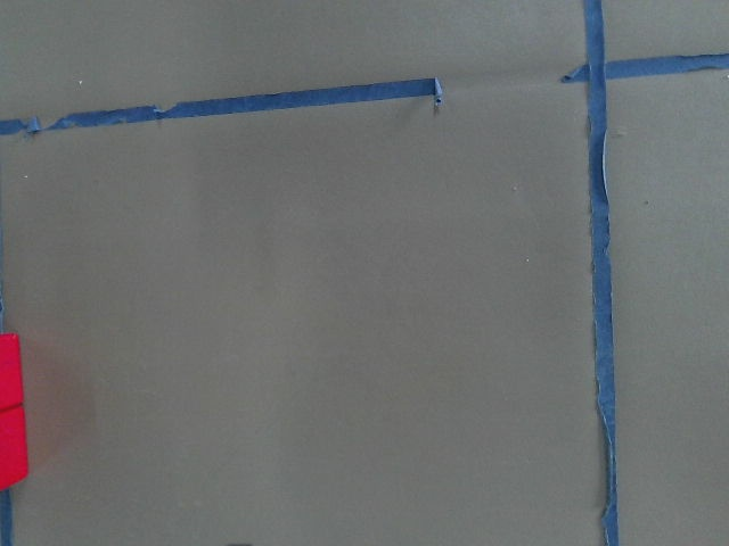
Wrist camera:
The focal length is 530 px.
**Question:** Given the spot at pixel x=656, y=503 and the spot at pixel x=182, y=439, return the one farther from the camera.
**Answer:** the spot at pixel x=182, y=439

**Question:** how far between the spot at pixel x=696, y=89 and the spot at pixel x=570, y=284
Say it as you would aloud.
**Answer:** five inches

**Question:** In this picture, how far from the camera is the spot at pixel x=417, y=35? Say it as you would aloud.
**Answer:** thirteen inches

